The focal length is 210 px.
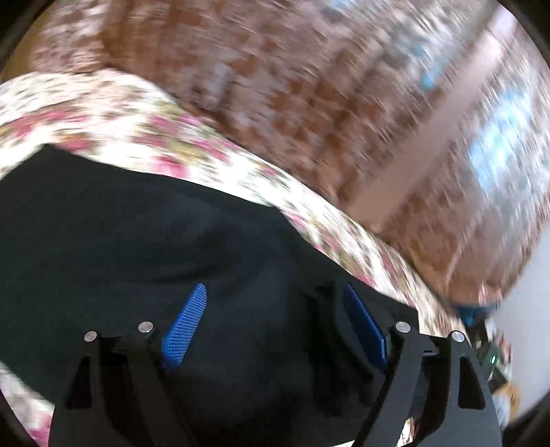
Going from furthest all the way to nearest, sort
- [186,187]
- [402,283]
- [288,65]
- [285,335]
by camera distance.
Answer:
[402,283] > [288,65] > [186,187] > [285,335]

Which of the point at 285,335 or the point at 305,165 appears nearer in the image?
the point at 285,335

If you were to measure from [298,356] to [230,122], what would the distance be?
1.473ft

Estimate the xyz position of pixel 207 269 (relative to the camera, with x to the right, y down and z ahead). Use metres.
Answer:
(-0.058, 0.033, 0.172)

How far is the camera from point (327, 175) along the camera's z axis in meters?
0.50

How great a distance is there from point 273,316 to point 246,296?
30mm

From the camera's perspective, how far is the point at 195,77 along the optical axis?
0.34m

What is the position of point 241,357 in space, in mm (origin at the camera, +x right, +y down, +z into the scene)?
(-25, 96, 138)

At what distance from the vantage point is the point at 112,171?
16.5 cm

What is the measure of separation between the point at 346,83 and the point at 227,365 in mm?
483

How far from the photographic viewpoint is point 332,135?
445 millimetres

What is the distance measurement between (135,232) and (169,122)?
283 millimetres

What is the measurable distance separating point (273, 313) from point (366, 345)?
4.46 inches

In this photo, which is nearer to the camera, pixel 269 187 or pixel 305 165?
pixel 269 187

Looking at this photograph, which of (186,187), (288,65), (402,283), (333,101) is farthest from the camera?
(402,283)

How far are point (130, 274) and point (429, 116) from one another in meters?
0.59

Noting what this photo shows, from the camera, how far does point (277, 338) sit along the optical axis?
6.53 inches

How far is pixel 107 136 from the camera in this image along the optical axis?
0.21 m

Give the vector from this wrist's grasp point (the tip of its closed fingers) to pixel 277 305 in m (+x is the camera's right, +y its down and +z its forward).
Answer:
(0.002, 0.035, 0.058)

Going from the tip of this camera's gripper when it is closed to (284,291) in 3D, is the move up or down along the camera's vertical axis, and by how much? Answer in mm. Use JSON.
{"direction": "down", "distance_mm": 26}

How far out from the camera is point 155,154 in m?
0.25

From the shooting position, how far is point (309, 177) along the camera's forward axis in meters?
0.53

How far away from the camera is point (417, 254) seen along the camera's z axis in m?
0.62

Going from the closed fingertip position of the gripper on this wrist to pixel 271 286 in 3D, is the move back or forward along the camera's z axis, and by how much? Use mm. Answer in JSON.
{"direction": "forward", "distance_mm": 69}

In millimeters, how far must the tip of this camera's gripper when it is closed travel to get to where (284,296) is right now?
76

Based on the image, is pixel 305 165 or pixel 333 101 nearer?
pixel 333 101

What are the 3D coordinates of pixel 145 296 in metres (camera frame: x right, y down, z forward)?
(-0.091, 0.047, 0.124)
